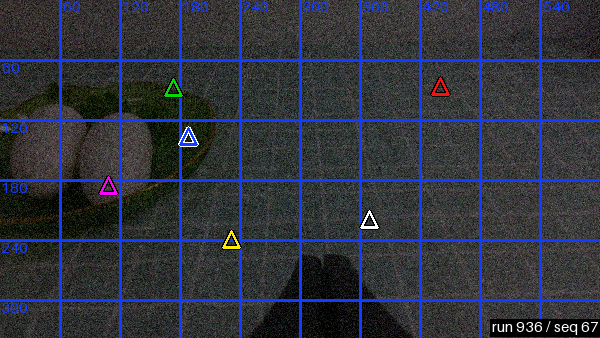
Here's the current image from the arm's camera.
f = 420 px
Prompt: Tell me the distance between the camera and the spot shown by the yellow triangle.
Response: 13.3 inches.

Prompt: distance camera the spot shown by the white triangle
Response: 14.1 inches.

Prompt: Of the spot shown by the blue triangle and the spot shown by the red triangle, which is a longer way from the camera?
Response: The spot shown by the red triangle.

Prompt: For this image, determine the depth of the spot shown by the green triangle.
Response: 23.6 inches.

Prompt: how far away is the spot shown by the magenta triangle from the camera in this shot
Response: 13.5 inches.

